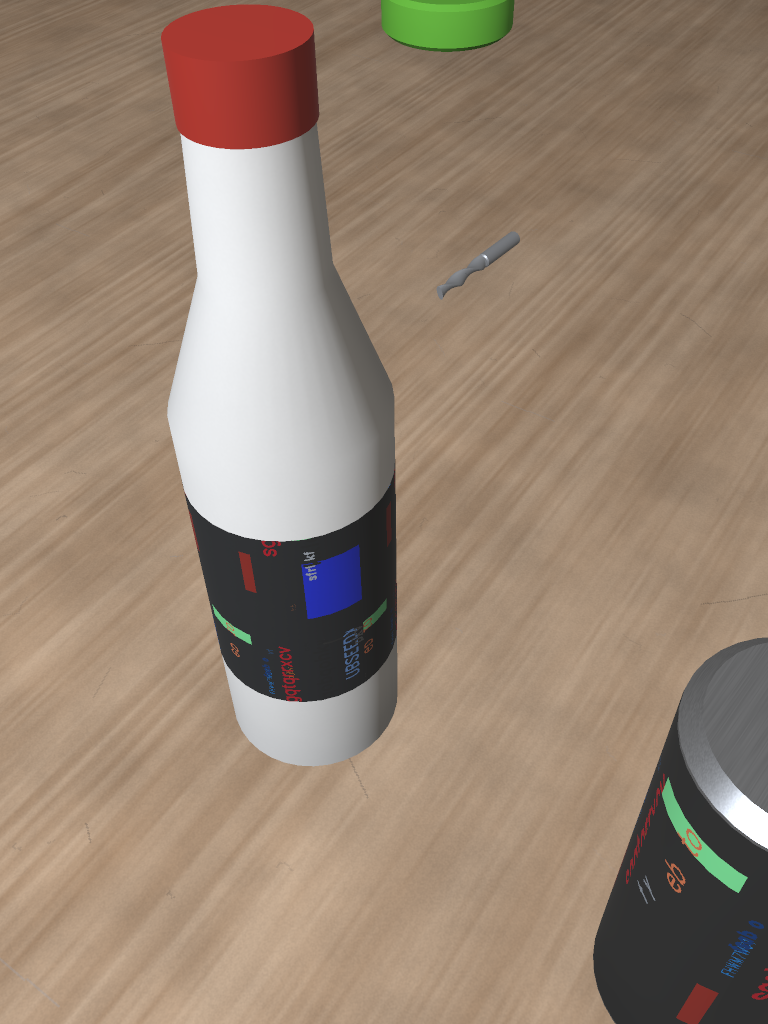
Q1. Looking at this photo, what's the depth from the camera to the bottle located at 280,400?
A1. ~230 mm

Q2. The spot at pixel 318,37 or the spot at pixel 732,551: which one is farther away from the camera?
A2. the spot at pixel 318,37

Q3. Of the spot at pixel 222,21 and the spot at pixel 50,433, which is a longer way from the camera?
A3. the spot at pixel 50,433

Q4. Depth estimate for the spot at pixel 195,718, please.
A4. ~351 mm

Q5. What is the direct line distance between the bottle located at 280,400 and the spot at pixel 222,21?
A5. ~80 mm

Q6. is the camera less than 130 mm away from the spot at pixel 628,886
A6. no

